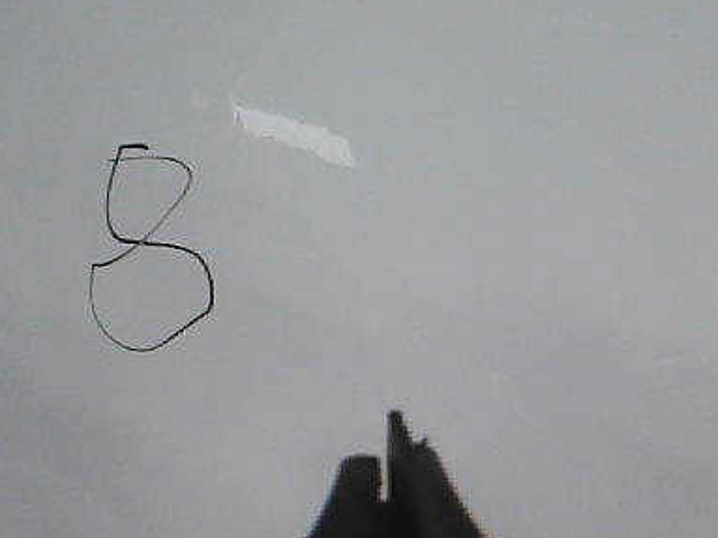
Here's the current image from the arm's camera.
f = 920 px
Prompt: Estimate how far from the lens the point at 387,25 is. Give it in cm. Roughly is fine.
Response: 43 cm

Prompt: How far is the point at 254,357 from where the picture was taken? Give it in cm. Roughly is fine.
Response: 44 cm

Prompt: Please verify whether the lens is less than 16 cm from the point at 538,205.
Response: no

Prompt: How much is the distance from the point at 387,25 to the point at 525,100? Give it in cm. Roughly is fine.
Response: 8 cm

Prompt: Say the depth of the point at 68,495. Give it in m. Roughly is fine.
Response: 0.49 m

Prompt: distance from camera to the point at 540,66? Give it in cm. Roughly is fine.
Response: 39 cm

